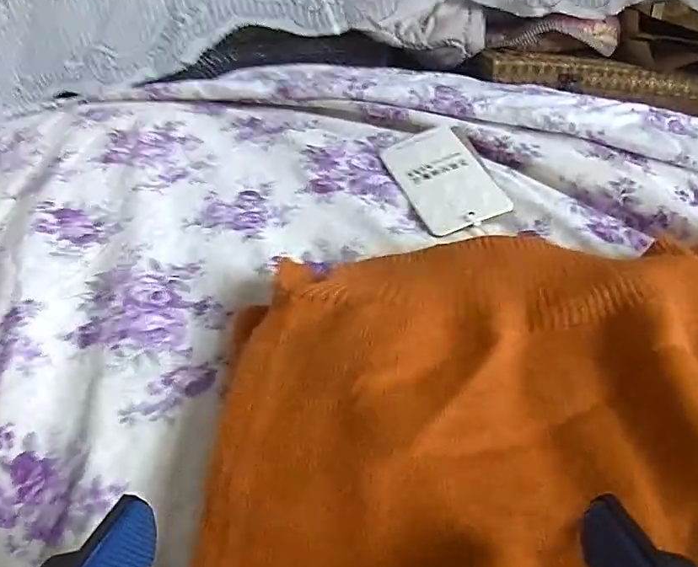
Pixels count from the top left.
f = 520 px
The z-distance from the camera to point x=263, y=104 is 15.5 in.
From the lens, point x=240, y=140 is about 13.7 in away.
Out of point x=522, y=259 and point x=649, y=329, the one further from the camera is point x=522, y=259.
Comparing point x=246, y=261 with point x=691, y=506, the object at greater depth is point x=246, y=261.
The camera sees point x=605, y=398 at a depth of 6.3 in.
